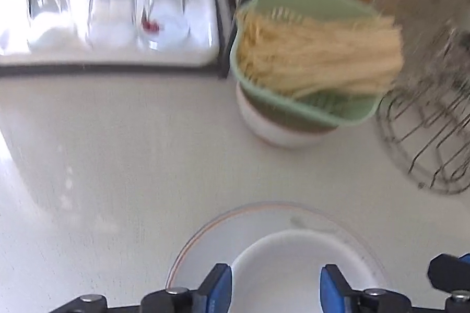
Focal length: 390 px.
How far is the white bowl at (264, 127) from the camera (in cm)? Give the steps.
Physical size ≈ 8.3 cm
Edge pixels: (238, 105), (316, 143)
Size in the image = √((316 - 238)² + (143 - 105)²) = 87 px
Distance = focal length · physical size / size in the image = 390 · 8.3 / 87 = 37.2 cm
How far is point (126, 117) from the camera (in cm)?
37.6
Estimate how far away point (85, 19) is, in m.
0.393
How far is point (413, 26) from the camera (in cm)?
44.4
